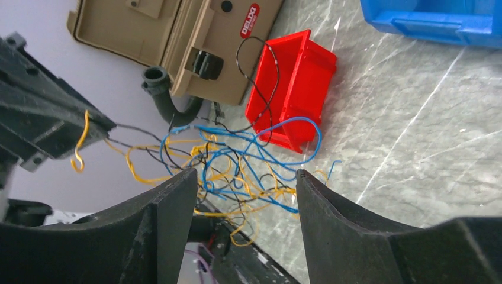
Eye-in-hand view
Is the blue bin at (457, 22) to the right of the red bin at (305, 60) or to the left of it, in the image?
right
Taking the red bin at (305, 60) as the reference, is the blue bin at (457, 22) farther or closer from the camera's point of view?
closer
